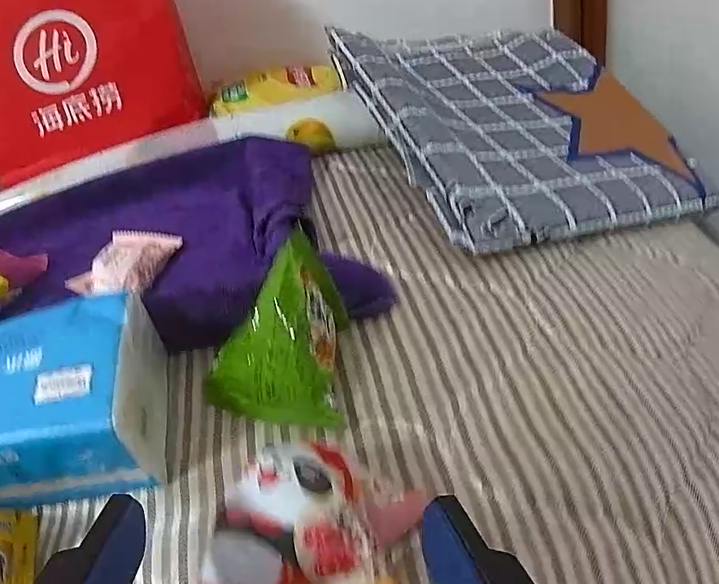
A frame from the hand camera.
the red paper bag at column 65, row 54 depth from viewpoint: 369 mm.
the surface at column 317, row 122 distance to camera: 423 mm.
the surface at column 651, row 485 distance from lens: 183 mm.
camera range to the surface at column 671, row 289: 283 mm.
